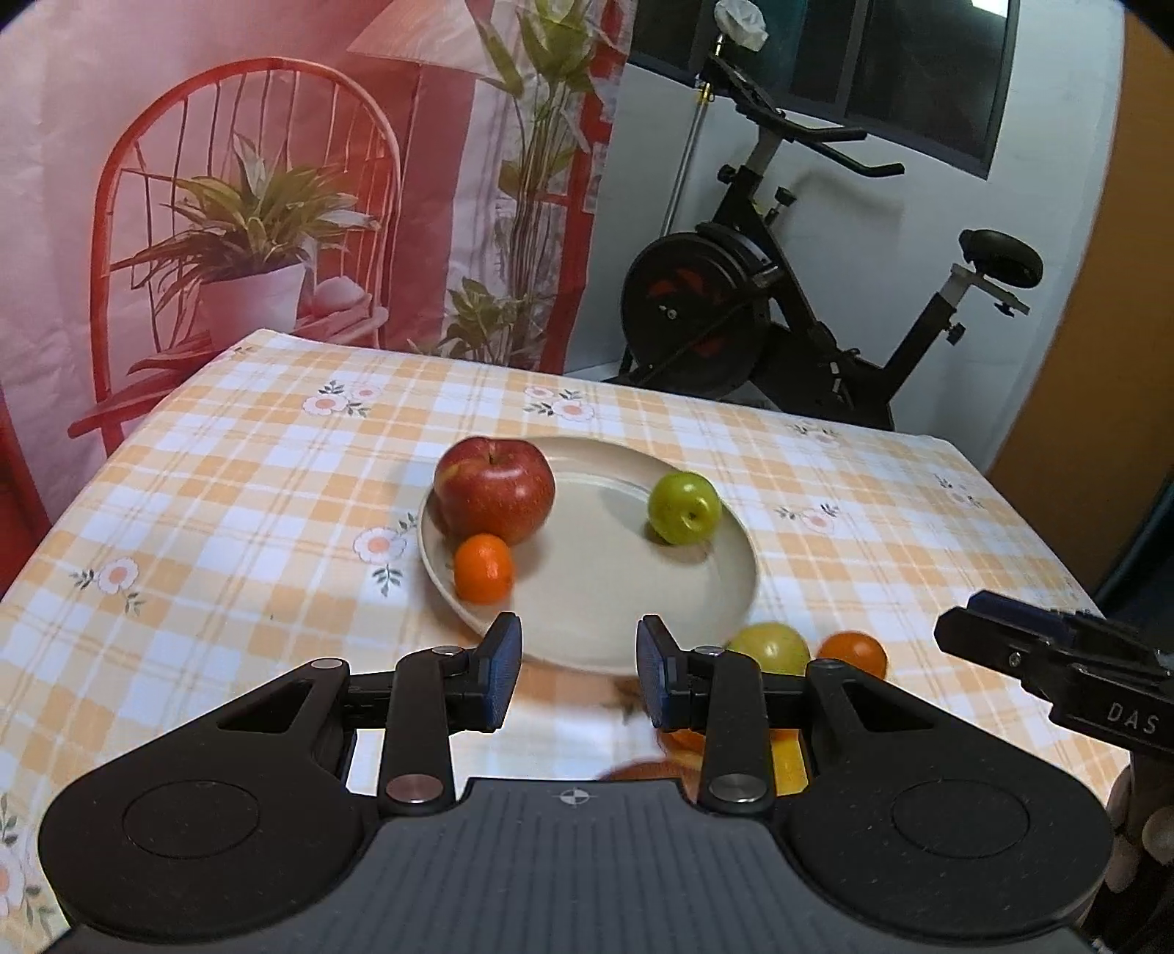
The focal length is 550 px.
Operator: If the red apple at (491, 485) is dragged toward the round green apple at (682, 501), which side of the red apple at (491, 485) trails, left or right?
Robot: left
Operator: Which direction, right or left in the image, do you nudge the red apple at (491, 485) to move it farther from the round green apple at (682, 501)?
Robot: left
